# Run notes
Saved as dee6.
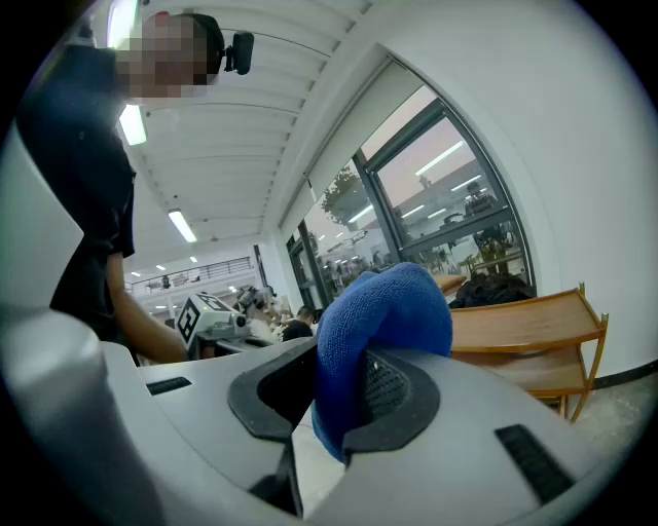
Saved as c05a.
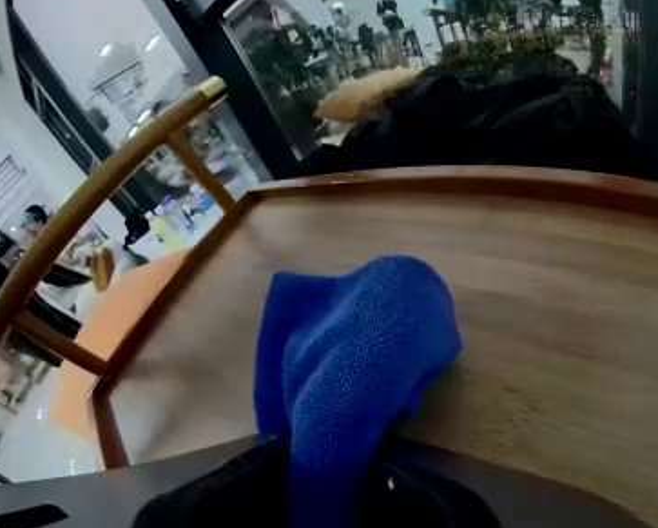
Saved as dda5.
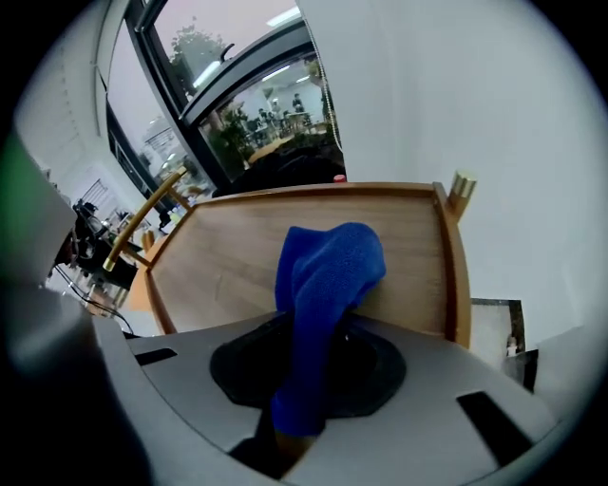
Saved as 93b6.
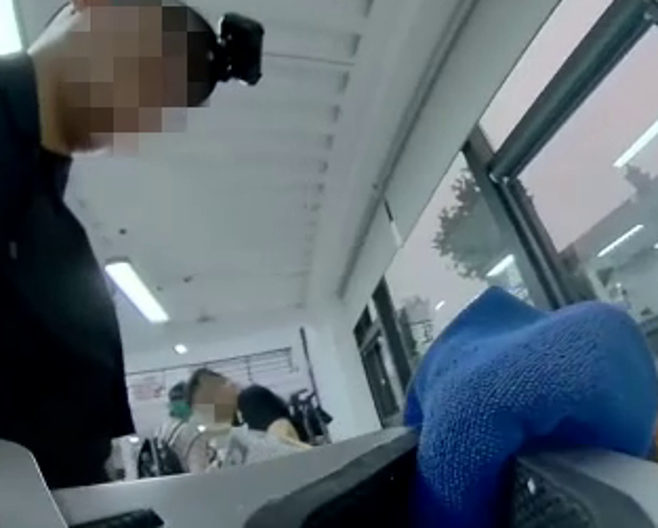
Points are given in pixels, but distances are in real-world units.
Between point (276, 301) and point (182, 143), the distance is 2.26 m.
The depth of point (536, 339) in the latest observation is 0.08 m.
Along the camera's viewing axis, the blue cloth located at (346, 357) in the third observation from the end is 0.09 m out.
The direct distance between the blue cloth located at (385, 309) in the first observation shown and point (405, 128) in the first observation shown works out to 1.40 m.
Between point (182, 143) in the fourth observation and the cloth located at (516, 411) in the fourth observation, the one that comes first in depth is the cloth located at (516, 411) in the fourth observation.
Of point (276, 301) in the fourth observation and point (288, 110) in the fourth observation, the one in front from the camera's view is point (288, 110) in the fourth observation.
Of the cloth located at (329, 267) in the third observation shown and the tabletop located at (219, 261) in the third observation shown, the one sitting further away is the tabletop.
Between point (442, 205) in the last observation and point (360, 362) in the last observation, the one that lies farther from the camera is point (360, 362) in the last observation.
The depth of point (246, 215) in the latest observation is 2.69 m.
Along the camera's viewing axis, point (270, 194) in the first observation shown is 2.58 m out.
